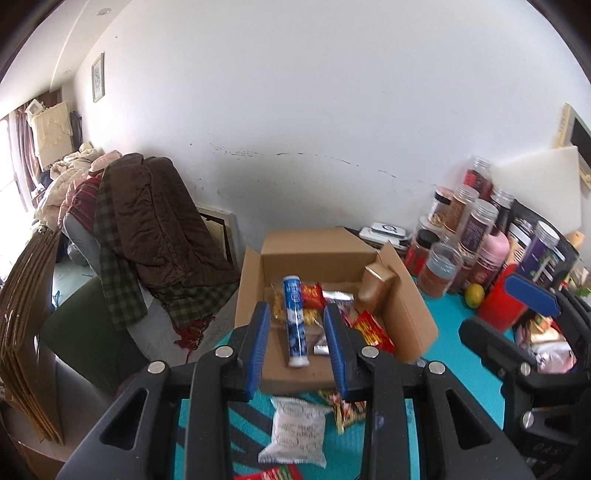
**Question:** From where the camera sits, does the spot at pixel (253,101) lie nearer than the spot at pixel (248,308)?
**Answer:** nope

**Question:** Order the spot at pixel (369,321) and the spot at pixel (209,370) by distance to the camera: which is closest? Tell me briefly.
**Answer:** The spot at pixel (209,370) is closer to the camera.

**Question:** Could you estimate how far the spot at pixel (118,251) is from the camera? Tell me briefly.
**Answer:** Somewhere near 507 mm.

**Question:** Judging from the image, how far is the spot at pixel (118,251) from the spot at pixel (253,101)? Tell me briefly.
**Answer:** The distance is about 603 mm.

